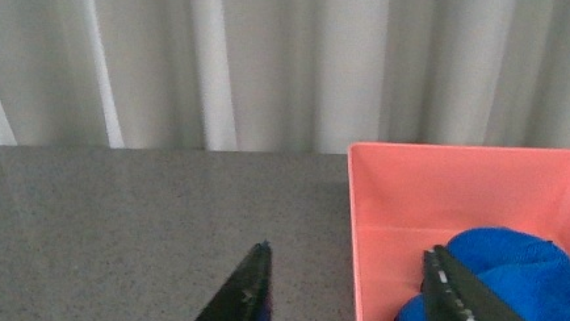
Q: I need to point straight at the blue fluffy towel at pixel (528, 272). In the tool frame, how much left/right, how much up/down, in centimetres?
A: 16.5 cm right and 20.8 cm down
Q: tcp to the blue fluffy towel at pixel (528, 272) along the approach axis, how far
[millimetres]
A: 211 mm
